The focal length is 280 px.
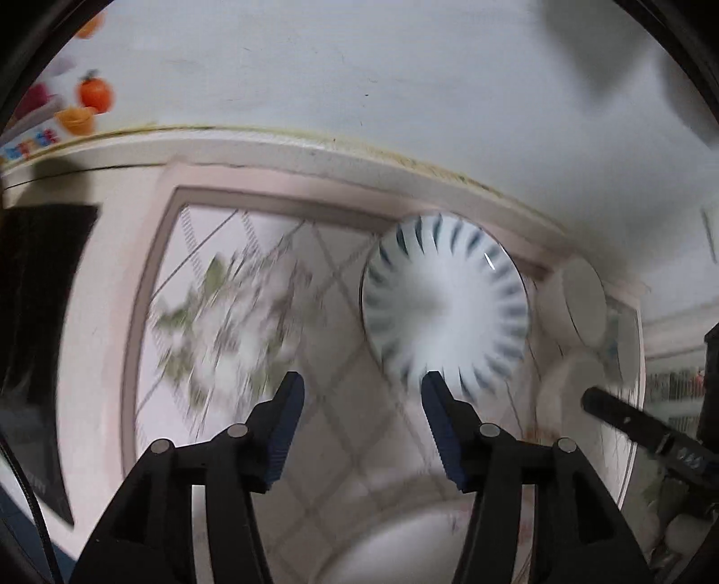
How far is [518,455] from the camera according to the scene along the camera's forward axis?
0.07 m

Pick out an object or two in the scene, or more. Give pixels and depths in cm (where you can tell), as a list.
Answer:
- wall [360, 81]: 18.6 cm
- black cooktop [32, 324]

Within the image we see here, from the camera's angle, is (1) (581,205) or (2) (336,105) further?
(1) (581,205)

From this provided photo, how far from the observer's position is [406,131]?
242 mm

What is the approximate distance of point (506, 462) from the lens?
0.06 metres

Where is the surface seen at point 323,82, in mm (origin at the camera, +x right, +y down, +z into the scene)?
(-34, -202, 188)

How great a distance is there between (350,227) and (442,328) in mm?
133

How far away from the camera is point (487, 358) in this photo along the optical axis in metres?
0.27

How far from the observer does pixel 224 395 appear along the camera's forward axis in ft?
0.66

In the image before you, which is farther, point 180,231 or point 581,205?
point 581,205

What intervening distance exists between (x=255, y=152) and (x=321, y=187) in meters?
0.09

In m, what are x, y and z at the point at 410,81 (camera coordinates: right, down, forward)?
(0.042, -0.196, 0.180)

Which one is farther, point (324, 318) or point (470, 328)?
point (470, 328)

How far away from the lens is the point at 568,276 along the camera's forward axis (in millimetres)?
267

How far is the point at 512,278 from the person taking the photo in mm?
299

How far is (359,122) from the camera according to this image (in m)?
0.23

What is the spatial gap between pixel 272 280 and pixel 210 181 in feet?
0.45

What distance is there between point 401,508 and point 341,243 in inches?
10.41
